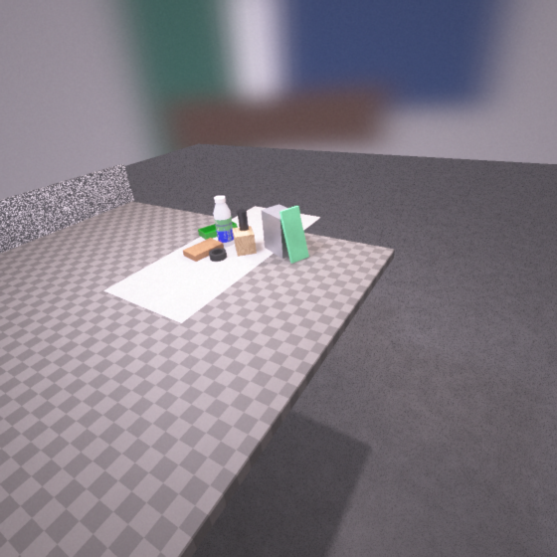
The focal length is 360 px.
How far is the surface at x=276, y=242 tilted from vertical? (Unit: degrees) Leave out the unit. 0
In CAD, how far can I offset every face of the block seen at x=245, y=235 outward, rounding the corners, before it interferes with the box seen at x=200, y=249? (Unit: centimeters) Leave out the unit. 3.2
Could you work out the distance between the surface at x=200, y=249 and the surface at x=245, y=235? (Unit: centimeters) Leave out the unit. 14.2
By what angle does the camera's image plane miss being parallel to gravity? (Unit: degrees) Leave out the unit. 31
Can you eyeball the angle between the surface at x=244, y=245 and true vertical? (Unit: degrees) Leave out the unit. 0
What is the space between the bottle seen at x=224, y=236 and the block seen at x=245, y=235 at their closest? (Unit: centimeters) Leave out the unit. 1.6
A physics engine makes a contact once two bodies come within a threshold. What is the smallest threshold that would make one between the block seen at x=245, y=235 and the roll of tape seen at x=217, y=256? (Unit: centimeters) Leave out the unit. 2.9
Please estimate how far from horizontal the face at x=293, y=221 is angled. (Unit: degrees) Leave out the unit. 74
